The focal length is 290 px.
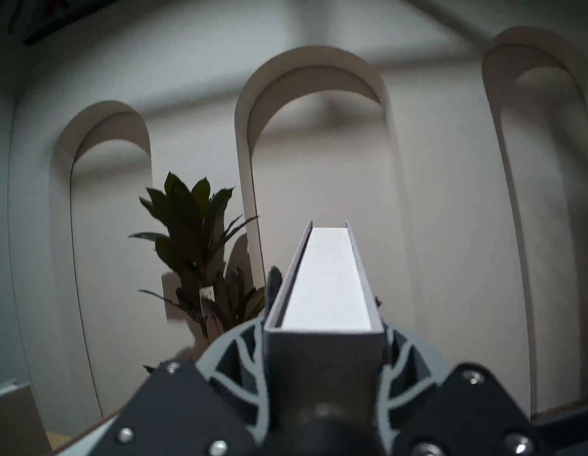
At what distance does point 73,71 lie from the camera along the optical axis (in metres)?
1.736

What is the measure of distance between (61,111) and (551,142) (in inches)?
118.25

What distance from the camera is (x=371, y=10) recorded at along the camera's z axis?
142.0 cm

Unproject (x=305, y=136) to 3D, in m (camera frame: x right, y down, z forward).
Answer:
(0.061, -0.511, 1.629)

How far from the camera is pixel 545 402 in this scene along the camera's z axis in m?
1.274

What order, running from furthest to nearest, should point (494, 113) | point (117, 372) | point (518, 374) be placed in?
point (117, 372), point (494, 113), point (518, 374)

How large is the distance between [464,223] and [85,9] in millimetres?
2876

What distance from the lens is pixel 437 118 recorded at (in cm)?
132.1

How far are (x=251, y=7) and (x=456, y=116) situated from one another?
1269 millimetres

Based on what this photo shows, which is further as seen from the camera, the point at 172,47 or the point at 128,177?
the point at 128,177

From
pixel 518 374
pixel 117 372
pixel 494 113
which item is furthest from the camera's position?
pixel 117 372

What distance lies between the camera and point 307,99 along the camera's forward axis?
164.2 centimetres

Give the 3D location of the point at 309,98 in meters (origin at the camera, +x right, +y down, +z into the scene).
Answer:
(0.082, -0.739, 1.640)

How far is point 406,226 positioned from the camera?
1419 millimetres

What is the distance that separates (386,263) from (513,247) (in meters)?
0.616

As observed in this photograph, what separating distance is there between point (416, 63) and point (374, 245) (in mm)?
962

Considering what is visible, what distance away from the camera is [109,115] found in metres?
1.816

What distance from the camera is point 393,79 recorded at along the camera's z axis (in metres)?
1.373

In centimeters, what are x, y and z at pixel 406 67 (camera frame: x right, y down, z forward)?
(55.4, -81.4, 136.6)

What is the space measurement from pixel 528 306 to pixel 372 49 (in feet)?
5.235

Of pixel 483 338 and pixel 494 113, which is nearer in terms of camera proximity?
pixel 483 338

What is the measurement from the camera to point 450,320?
49.00 inches

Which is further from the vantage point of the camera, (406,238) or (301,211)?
(301,211)
